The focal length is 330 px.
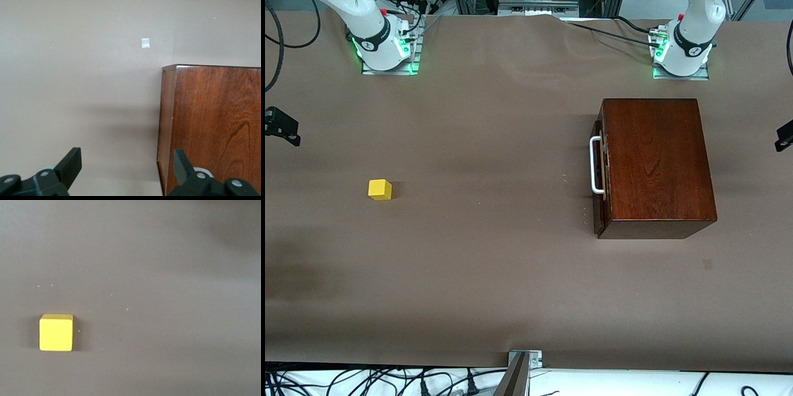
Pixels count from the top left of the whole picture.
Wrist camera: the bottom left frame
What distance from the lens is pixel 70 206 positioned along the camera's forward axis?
525 mm

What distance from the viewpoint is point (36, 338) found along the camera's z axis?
54.6 centimetres

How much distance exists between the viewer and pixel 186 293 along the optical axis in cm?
56.4

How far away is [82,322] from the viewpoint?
0.551m

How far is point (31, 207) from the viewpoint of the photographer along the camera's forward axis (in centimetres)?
51.8

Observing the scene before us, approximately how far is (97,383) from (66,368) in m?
0.059

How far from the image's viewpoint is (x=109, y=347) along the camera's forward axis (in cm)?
56.1

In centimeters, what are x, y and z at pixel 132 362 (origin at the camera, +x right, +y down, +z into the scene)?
(0.2, 11.1, 56.9)

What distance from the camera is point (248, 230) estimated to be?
1.844ft

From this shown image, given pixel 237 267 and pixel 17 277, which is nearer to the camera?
pixel 17 277

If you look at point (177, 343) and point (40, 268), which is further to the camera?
point (177, 343)

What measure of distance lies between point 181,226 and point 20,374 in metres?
0.365

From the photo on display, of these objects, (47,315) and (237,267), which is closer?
(47,315)

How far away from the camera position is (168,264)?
555mm

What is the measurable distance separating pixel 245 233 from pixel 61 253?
0.983ft

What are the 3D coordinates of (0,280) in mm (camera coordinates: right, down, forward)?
(-214, -29, 526)

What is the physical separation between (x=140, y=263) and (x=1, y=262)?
227mm

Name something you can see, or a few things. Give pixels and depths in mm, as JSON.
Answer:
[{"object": "block", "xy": [56, 332], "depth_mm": 497}]
